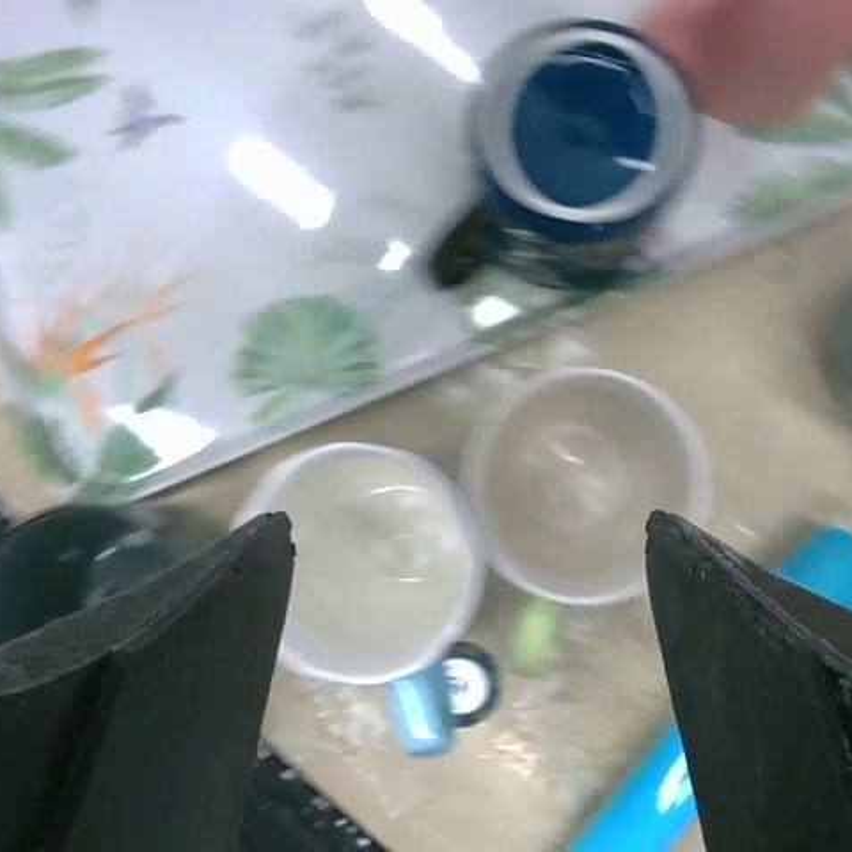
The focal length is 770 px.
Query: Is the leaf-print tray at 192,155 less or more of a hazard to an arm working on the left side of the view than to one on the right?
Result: more
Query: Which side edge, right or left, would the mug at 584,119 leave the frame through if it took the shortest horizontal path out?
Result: right
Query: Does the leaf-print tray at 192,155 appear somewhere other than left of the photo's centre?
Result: no
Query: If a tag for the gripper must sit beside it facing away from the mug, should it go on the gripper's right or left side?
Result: left
